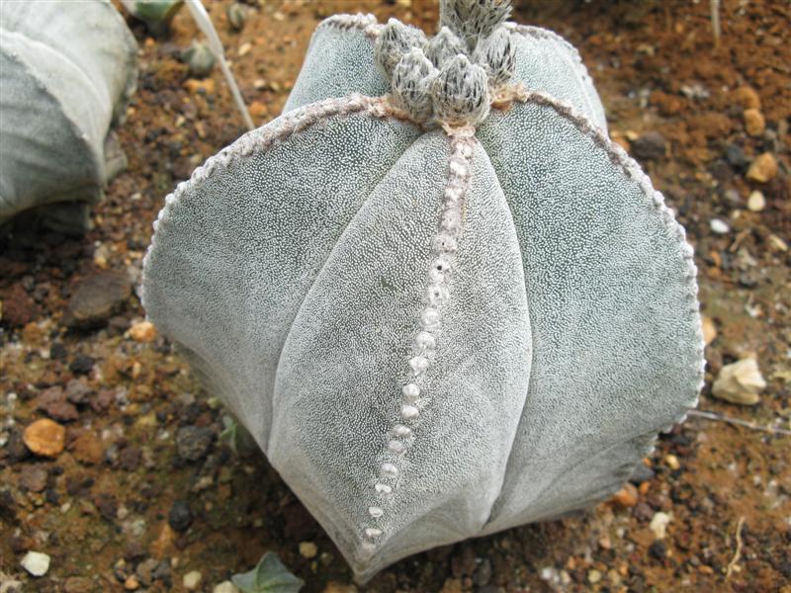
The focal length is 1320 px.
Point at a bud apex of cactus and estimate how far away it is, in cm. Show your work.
Pixel: (414, 84)
Opposite edges: (412, 47), (418, 121)
Size in the image = sqrt((418 - 412)^2 + (121 - 47)^2) = 74 px
Real size ≈ 1.7 cm
Distance from the camera = focal length * real size / size in the image = 1320 * 1.7 / 74 = 30.3 cm
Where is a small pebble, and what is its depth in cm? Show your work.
Pixel: (740, 382)
Opposite edges: (711, 392), (762, 376)
Size in the image = sqrt((762 - 711)^2 + (392 - 376)^2) = 53 px
Real size ≈ 1.7 cm
Distance from the camera = focal length * real size / size in the image = 1320 * 1.7 / 53 = 42.3 cm
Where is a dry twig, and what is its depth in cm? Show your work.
Pixel: (738, 550)
Opposite edges: (727, 579), (743, 517)
Size in the image = sqrt((743 - 727)^2 + (579 - 517)^2) = 64 px
Real size ≈ 1.9 cm
Distance from the camera = focal length * real size / size in the image = 1320 * 1.9 / 64 = 39.2 cm
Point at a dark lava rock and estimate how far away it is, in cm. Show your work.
Pixel: (97, 299)
Opposite edges: (65, 323), (128, 277)
Size in the image = sqrt((128 - 65)^2 + (323 - 277)^2) = 78 px
Real size ≈ 2.6 cm
Distance from the camera = focal length * real size / size in the image = 1320 * 2.6 / 78 = 44.0 cm
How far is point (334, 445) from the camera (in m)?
0.319
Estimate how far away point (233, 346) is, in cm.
33.9
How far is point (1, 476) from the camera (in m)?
0.400
